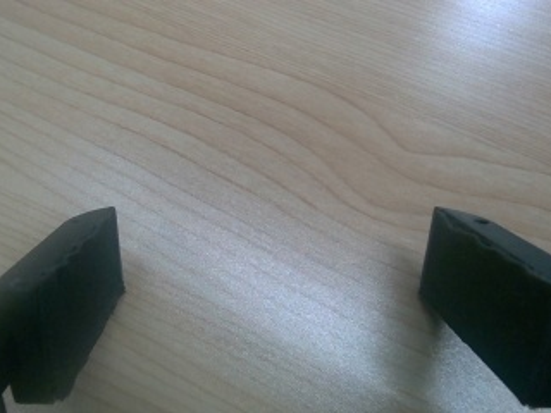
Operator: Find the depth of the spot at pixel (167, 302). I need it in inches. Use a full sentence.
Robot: The depth of the spot at pixel (167, 302) is 3.9 inches.
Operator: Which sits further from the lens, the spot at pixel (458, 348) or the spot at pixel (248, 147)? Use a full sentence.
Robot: Measured from the camera, the farther of the spot at pixel (248, 147) and the spot at pixel (458, 348) is the spot at pixel (248, 147).
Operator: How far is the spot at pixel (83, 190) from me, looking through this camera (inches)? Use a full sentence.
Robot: The spot at pixel (83, 190) lies at roughly 4.4 inches from the camera.
